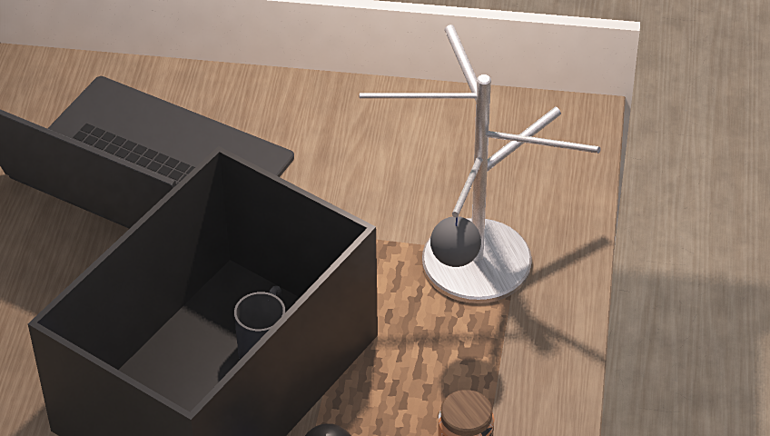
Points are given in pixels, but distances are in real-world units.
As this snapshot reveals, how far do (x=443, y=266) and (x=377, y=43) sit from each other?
0.426m

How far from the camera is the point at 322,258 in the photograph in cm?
265.7

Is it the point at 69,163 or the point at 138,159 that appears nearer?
the point at 69,163

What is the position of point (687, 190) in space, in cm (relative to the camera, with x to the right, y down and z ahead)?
(60.1, -5.5, 391.6)

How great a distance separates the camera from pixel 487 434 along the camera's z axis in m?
2.494

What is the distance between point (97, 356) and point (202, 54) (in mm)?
659

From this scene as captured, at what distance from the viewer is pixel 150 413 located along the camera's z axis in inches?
94.27

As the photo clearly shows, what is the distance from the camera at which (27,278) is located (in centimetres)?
278.7

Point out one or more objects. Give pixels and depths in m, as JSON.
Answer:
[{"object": "laptop", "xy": [127, 137], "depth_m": 2.962}]

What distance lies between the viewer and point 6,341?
270.9cm

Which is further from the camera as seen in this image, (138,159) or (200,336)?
(138,159)

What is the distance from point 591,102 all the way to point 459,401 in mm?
700

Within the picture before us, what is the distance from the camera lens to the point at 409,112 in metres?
3.013

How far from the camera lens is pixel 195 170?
262.3cm

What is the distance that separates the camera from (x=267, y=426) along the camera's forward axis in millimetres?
2532

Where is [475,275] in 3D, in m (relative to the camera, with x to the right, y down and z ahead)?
(0.127, 0.081, 2.766)

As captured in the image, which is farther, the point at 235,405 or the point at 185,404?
the point at 185,404

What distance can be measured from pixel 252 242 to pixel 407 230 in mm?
241
